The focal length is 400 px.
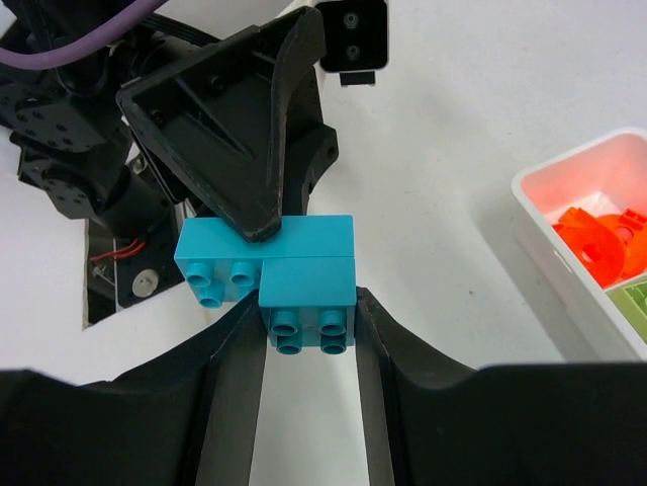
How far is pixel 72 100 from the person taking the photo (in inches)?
9.57

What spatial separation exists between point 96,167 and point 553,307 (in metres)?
0.371

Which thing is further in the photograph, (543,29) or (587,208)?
(543,29)

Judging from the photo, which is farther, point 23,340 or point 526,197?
point 23,340

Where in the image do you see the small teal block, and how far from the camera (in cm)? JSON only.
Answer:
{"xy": [308, 294], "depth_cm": 13.1}

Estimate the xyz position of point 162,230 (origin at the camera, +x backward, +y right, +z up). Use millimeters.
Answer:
(-422, -173, 16)

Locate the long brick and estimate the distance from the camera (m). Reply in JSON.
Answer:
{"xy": [224, 265], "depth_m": 0.143}

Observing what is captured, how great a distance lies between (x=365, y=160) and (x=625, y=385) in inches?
14.97

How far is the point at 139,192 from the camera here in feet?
1.284

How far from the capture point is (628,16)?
0.394 meters

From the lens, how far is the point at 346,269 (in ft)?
0.446

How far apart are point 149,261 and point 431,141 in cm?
30.8

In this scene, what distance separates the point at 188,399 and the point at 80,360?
1.285 ft

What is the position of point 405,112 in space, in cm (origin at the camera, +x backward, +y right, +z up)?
(-41.5, 8.4, 13.8)

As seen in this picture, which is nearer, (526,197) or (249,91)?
(249,91)

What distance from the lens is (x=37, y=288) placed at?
0.443m

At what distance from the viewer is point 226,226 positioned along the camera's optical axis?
149 millimetres

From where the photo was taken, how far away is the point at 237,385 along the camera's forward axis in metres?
0.094

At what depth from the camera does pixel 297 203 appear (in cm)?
19.6
